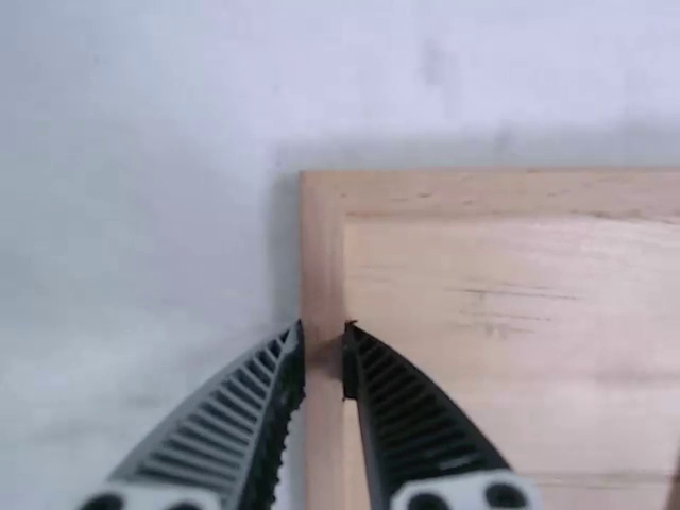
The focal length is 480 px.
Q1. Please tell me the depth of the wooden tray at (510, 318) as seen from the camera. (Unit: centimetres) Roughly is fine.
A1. 13 cm

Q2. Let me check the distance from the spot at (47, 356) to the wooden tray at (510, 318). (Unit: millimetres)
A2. 118 mm

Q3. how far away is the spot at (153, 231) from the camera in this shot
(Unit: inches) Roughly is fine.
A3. 5 in

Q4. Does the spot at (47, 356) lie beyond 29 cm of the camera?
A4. No

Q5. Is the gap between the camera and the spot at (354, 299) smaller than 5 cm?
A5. No

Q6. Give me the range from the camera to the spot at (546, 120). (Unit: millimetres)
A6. 120 mm

